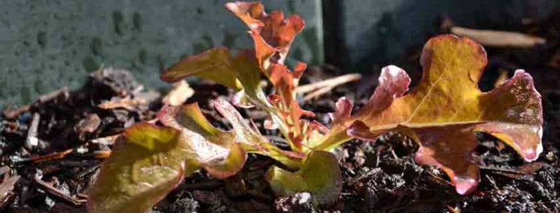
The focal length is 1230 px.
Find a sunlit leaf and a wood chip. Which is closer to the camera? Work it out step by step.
Sunlit leaf: pixel (450, 111), depth ≈ 41.9 cm
Wood chip: pixel (498, 38), depth ≈ 60.2 cm
Depths: 41.9 < 60.2
Closer: sunlit leaf
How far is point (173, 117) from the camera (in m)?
0.409
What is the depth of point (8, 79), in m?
0.517
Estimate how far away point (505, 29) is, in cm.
62.3
